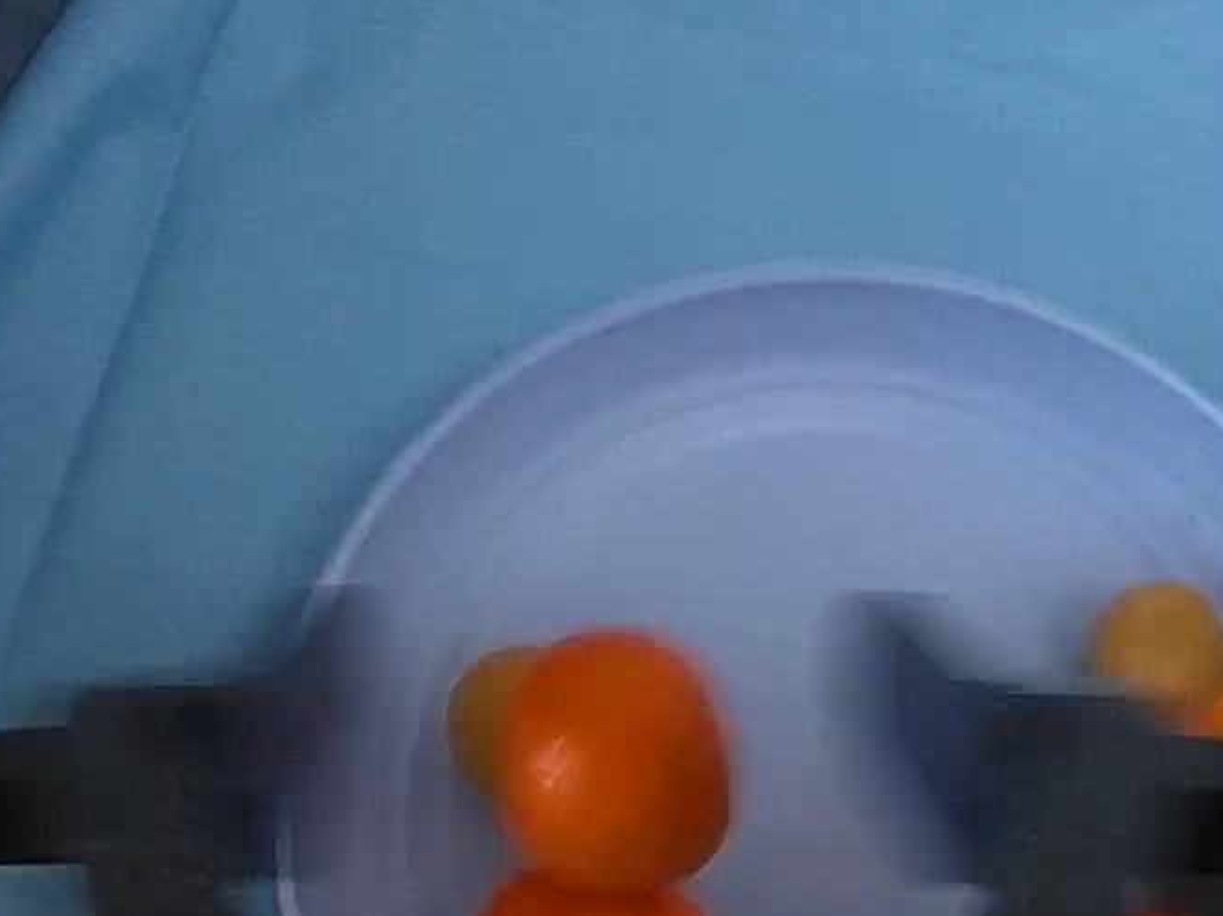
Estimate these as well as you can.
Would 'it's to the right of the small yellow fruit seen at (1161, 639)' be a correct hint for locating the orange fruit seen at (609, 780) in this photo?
No
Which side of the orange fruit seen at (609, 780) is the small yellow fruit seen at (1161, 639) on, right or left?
Right
